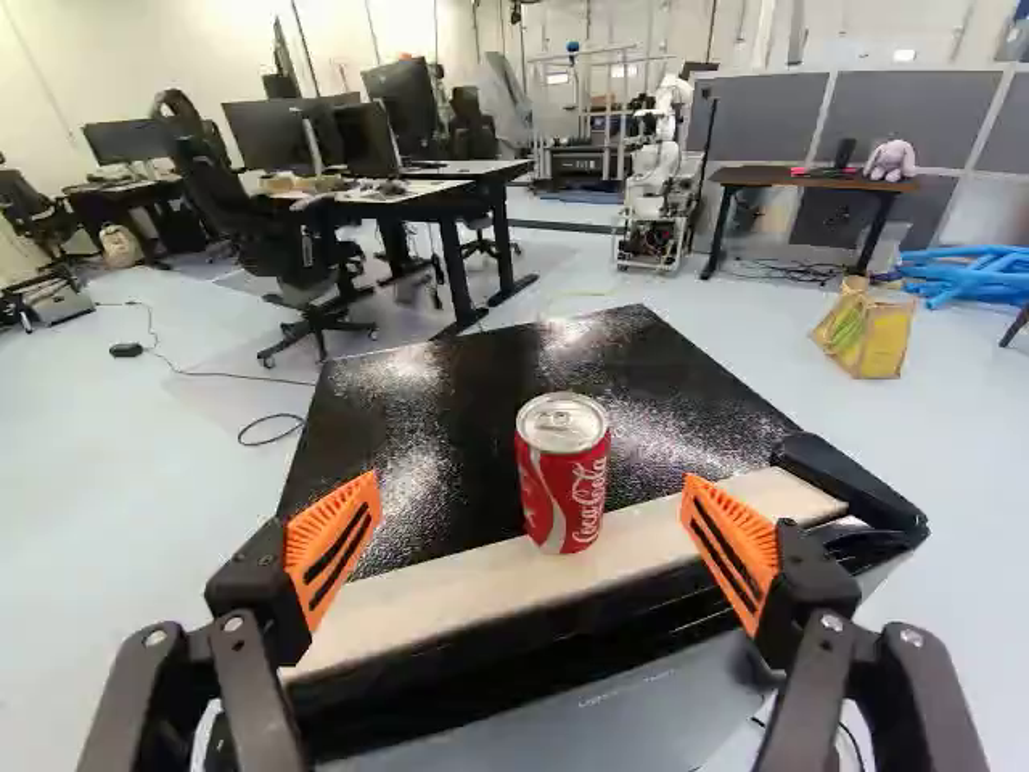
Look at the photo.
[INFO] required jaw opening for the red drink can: 5.4 cm
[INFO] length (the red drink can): 11.3 cm
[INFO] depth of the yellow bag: 164.7 cm
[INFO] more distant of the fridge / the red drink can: the fridge
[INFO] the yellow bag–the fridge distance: 203.0 cm
